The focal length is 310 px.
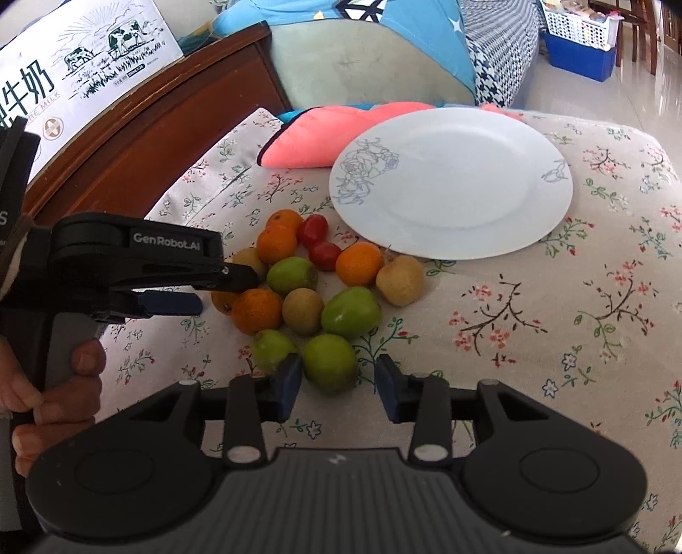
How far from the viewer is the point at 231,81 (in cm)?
39.2

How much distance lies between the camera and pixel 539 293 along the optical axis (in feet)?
0.537

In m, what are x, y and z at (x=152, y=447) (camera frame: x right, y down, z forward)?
(-0.038, 0.034, 0.052)

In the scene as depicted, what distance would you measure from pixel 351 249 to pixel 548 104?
1.238 meters

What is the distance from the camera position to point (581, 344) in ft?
0.448

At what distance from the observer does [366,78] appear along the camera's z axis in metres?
0.396

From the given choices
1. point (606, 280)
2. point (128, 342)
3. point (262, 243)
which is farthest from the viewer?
point (128, 342)

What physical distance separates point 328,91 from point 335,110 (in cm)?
14.8

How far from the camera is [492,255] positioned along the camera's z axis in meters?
0.176

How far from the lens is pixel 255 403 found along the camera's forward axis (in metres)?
0.077

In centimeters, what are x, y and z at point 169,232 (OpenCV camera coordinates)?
(-7.4, -2.4, 12.6)

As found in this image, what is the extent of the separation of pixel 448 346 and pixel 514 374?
41 mm

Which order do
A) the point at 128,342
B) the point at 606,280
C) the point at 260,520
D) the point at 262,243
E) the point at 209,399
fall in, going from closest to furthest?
the point at 260,520
the point at 209,399
the point at 606,280
the point at 262,243
the point at 128,342

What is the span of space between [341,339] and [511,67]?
80.5 cm

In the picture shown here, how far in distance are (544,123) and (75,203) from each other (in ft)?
1.804

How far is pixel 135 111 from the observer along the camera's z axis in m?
0.285

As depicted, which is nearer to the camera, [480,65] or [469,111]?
[469,111]

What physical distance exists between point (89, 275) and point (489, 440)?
0.165 m

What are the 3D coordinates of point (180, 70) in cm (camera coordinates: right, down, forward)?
(-20.4, -28.4, 30.8)

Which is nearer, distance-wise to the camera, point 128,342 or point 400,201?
point 400,201

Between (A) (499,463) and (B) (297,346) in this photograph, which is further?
(B) (297,346)

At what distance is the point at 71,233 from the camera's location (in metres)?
0.093

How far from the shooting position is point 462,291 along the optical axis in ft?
0.595
